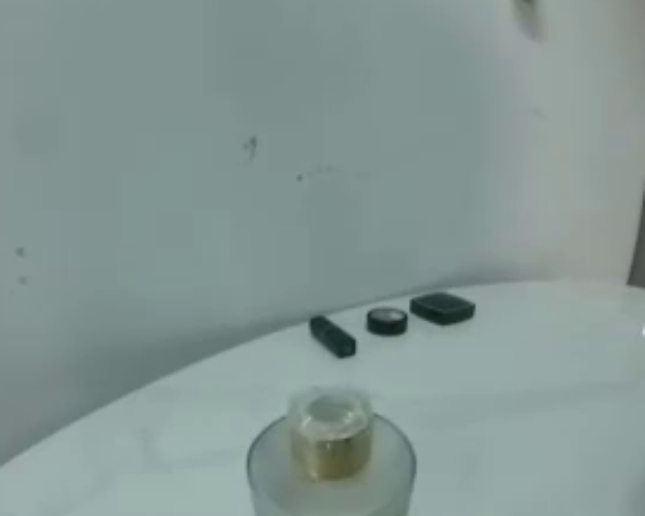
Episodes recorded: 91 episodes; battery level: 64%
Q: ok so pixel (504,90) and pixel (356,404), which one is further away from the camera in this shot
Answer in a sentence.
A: Comparing pixel (504,90) with pixel (356,404), the object at greater depth is pixel (504,90).
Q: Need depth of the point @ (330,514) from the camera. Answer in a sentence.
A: The depth at the point @ (330,514) is 9.6cm.
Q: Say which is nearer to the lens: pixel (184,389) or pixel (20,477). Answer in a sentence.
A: In the depth comparison of pixel (184,389) and pixel (20,477), the closer one is pixel (20,477).
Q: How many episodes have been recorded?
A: 91 episodes
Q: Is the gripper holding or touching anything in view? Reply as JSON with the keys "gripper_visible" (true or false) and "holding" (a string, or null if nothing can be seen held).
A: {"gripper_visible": false, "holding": null}
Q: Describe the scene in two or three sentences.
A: A white table with a curved edge stands against a pale, slightly marked wall. Three small dark objects sit near the far edge of the table: an elongated one, a round one and a flat squarish one. In the foreground is a frosted, rounded object with a gold and whitish piece on top.
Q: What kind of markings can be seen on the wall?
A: Small dark scuffs and spots
